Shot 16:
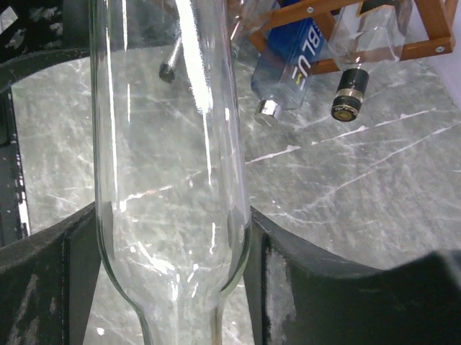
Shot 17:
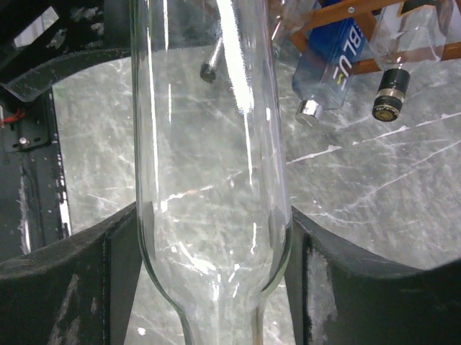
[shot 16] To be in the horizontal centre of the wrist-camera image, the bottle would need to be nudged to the left.
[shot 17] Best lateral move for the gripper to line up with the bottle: right.
